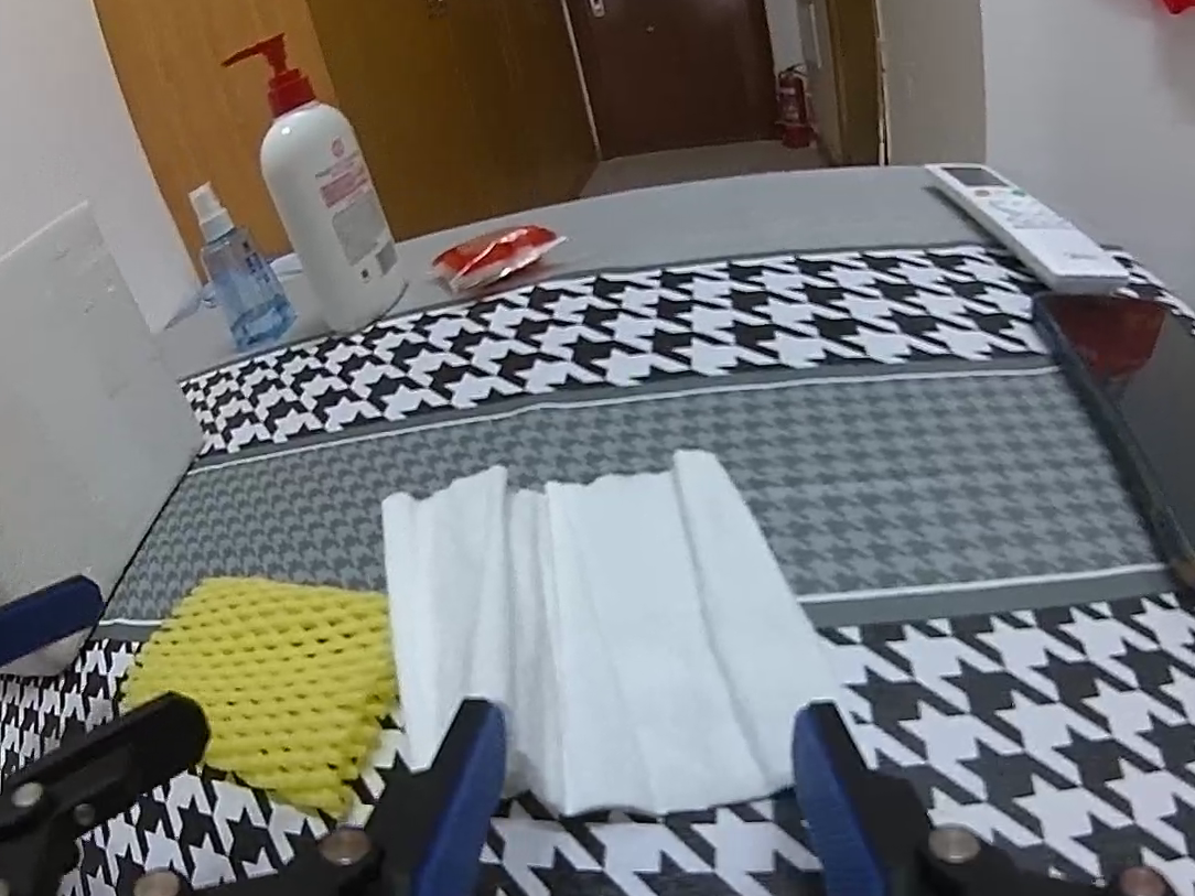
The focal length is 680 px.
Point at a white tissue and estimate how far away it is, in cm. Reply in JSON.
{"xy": [643, 644], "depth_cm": 17.5}
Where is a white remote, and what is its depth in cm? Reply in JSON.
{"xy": [1072, 266], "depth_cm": 25.7}
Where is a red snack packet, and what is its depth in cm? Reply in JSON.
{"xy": [483, 260], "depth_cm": 35.7}
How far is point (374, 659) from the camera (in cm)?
18.2
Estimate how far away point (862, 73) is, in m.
2.05
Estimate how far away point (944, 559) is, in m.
0.18
